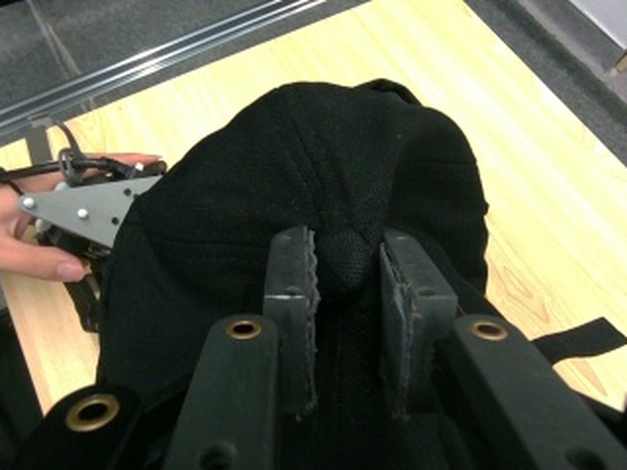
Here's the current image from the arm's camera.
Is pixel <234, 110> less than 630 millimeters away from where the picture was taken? yes
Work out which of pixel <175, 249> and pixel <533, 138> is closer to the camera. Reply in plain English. I'd say pixel <175, 249>.
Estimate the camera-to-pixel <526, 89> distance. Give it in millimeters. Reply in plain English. 492 millimeters, roughly.
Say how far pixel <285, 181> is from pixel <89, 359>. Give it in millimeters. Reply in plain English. It's about 312 millimeters.
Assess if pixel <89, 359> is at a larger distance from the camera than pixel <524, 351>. yes
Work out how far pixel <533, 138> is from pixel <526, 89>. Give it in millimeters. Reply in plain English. roughly 67 millimeters
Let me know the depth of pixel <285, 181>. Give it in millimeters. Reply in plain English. Pixel <285, 181> sits about 123 millimeters away.
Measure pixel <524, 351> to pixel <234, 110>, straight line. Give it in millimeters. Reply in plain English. roughly 435 millimeters
